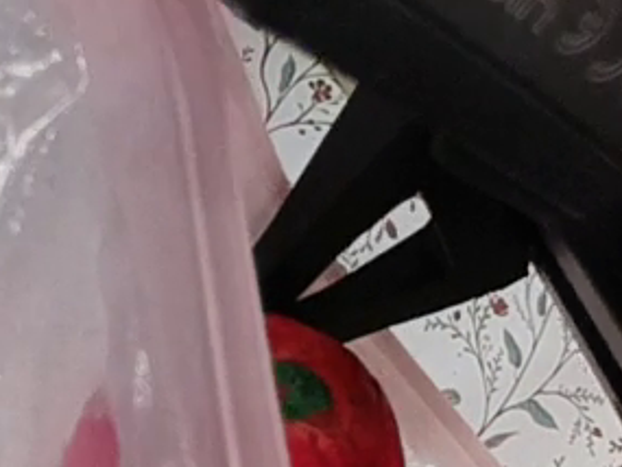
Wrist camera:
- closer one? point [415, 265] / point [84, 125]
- Point [415, 265].
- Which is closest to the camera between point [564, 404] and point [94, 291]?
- Point [94, 291].
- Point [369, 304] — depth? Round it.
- Roughly 16 cm.
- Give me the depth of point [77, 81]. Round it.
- Roughly 36 cm.
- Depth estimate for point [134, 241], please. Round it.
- Roughly 34 cm.
